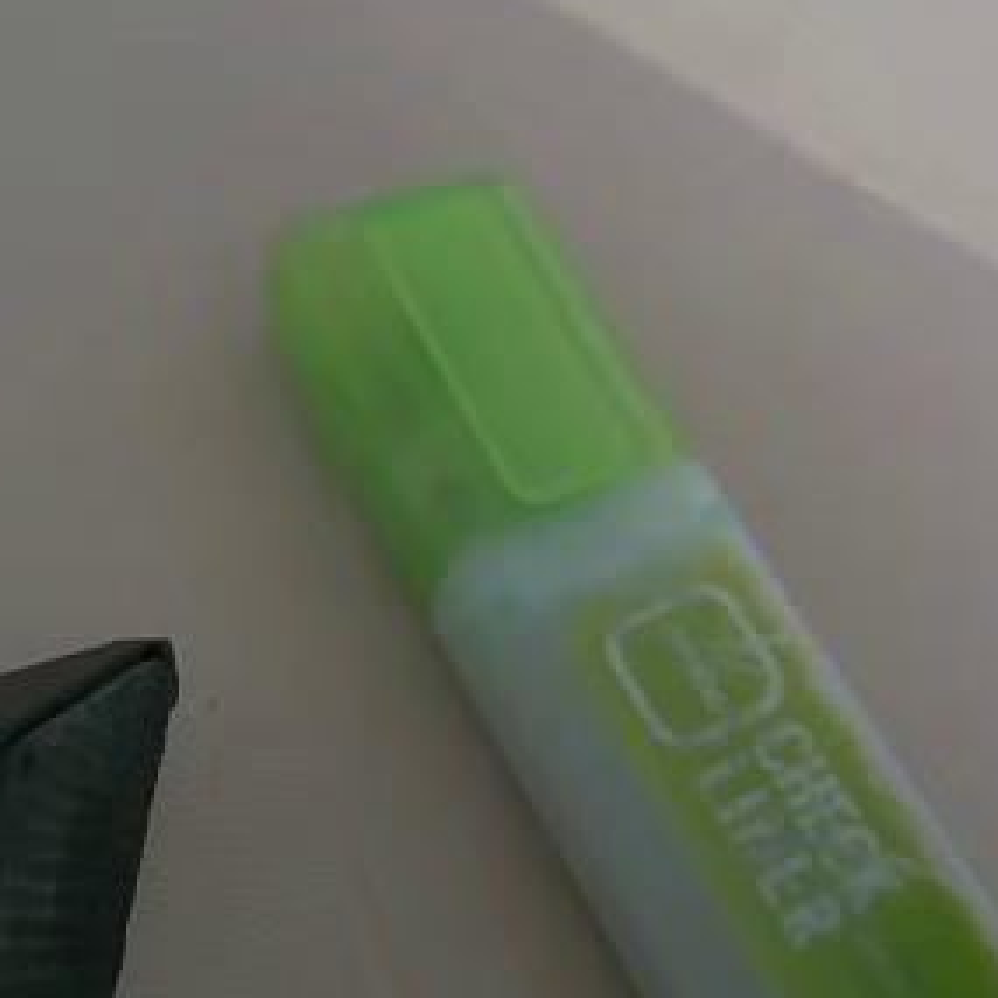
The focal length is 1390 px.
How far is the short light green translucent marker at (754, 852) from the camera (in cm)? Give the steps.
Physical span ≈ 2.4 cm
Endpoints: (614, 945), (891, 762)
Span in the image = √((891 − 614)² + (945 − 762)²) = 332 px
Distance = focal length × physical span / span in the image = 1390 × 2.4 / 332 = 10.0 cm
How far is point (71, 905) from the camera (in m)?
0.080
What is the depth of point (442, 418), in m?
0.111
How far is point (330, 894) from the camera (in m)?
0.106
